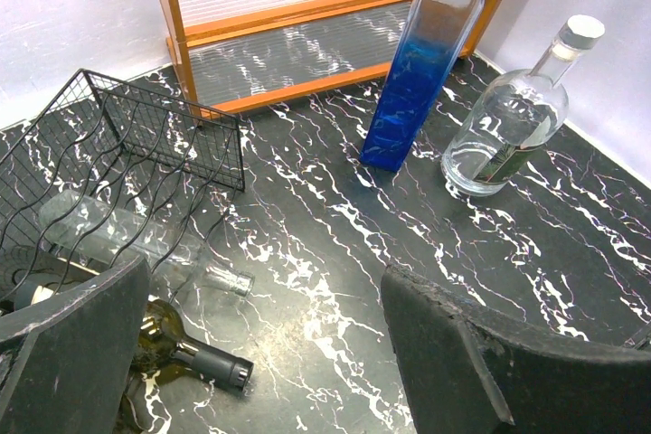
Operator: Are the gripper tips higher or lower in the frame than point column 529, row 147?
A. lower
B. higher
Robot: A.
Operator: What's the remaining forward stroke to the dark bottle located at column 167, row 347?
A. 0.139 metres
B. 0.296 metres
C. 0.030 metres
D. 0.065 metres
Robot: D.
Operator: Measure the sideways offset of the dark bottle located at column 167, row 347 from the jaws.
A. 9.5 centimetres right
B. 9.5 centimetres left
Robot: B.
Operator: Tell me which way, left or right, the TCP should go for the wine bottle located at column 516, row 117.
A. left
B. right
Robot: B.
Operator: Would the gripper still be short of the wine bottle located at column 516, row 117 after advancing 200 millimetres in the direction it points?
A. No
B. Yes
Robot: B.
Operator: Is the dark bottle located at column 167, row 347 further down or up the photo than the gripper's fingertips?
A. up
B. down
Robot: B.
